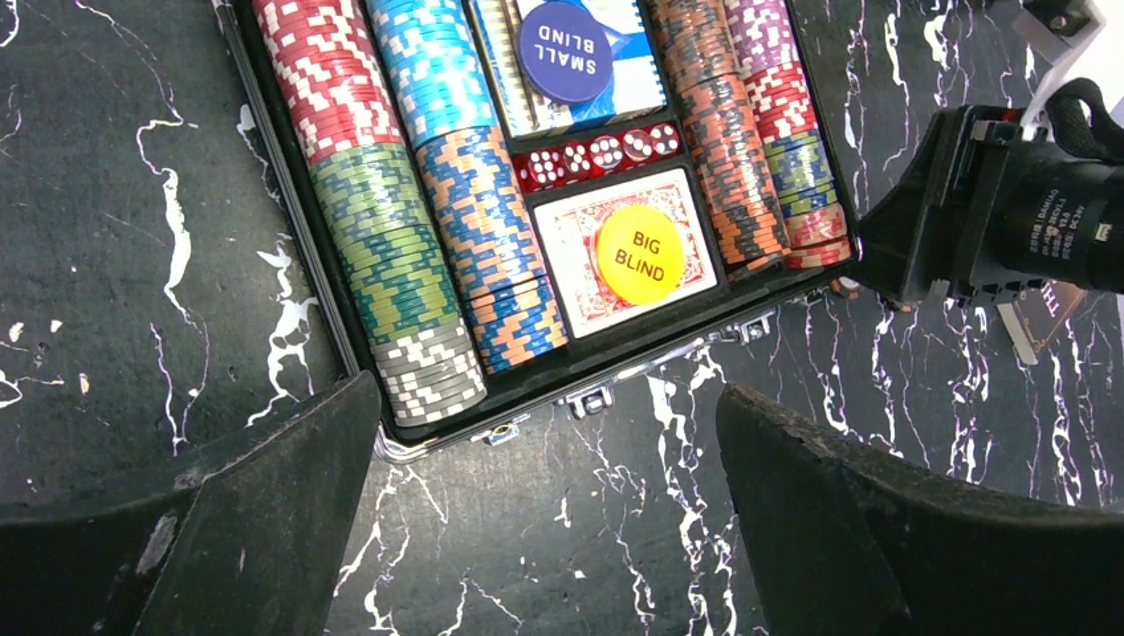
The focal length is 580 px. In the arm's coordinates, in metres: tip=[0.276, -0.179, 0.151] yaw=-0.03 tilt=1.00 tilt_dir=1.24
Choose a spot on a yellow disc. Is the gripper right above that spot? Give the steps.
Yellow disc: pixel (642, 261)
Going straight down, the gripper lands at: (453, 379)
Offset right in the image ≈ 0.094 m
Offset up in the image ≈ 0.055 m
Image right, in the arm's axes = (cos(yaw), sin(yaw)) = (cos(-0.03), sin(-0.03)) = (1.000, -0.030)
Image up, in the arm's axes = (-sin(yaw), cos(yaw)) = (0.030, 1.000)
Move = offset right * image right + offset up * image up = 0.094 * (1.000, -0.030) + 0.055 * (0.030, 1.000) = (0.096, 0.052) m
Goal = tip + move = (0.276, -0.179) + (0.096, 0.052) = (0.372, -0.127) m
Distance to move = sqrt(0.096^2 + 0.052^2) = 0.109 m
Lined up (within 0.02 m)? 0.109 >= 0.02, so no
